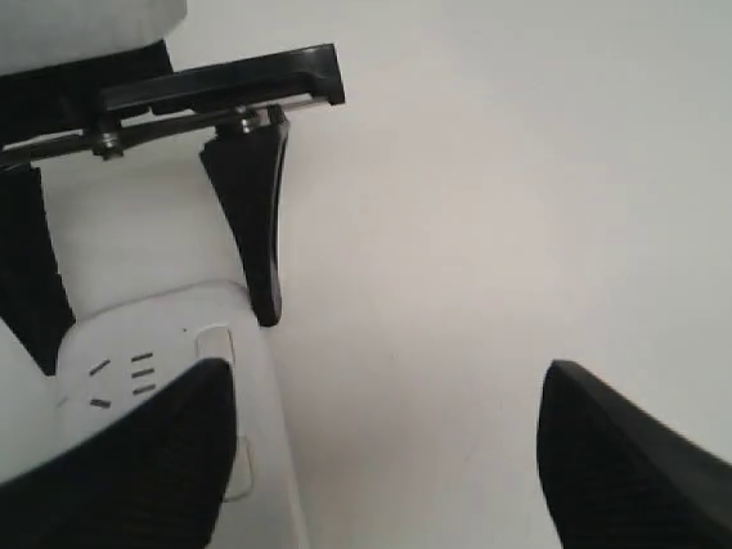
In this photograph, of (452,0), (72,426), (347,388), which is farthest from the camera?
(452,0)

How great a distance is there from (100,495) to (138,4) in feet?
0.328

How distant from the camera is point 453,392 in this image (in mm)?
238

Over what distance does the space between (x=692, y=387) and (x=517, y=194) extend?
0.109m

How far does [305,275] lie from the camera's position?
27.3 centimetres

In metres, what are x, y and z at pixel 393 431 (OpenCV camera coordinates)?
(0.010, 0.057, 0.231)

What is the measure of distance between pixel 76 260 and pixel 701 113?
304mm

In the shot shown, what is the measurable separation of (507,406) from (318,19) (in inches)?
10.17

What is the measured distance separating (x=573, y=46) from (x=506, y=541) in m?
0.262

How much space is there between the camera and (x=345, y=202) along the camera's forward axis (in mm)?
295

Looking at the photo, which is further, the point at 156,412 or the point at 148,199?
the point at 148,199

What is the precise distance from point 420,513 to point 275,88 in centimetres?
14.8

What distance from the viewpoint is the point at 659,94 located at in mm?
321

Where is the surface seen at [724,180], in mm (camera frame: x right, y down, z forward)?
(163, -43, 287)

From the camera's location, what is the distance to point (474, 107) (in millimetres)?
325

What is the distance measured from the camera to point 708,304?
25.2cm

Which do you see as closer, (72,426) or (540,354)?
(72,426)

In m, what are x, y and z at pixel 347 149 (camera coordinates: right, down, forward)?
(-0.009, -0.062, 0.314)

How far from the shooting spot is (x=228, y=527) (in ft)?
0.624

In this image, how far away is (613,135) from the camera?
0.307 m

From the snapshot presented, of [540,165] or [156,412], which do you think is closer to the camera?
[156,412]

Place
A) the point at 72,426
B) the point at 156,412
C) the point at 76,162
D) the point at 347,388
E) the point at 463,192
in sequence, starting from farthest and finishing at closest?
1. the point at 76,162
2. the point at 463,192
3. the point at 347,388
4. the point at 72,426
5. the point at 156,412

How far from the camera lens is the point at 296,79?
20.4cm
